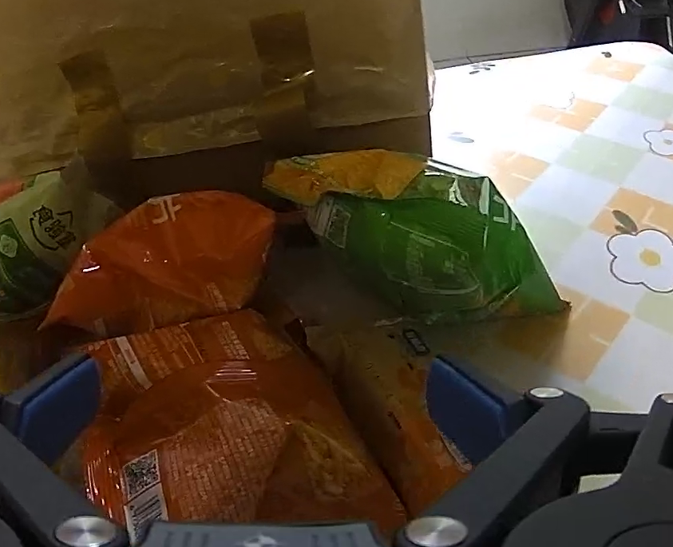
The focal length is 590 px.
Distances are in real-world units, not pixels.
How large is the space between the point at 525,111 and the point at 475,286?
0.961 feet

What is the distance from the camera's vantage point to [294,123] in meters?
0.320

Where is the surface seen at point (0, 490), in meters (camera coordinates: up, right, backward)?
(-0.028, -0.040, -0.061)

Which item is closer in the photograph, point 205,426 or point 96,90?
point 205,426

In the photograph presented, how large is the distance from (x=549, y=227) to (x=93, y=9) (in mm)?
300

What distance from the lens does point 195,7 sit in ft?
0.912

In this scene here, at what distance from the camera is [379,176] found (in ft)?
0.883

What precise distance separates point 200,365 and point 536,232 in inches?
9.20

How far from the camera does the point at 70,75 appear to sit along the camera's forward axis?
30.1 cm

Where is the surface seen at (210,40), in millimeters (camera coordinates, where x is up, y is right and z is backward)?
(122, -65, -291)

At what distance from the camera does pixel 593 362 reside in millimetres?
282

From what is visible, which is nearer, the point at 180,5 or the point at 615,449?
the point at 615,449

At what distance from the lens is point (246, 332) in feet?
0.800

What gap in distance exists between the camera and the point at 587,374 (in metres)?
0.278

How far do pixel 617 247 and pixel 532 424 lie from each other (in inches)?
11.52

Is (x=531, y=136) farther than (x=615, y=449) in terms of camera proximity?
Yes

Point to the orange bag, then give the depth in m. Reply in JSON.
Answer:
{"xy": [216, 403], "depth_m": 0.207}

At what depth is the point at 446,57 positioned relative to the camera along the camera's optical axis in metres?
1.799
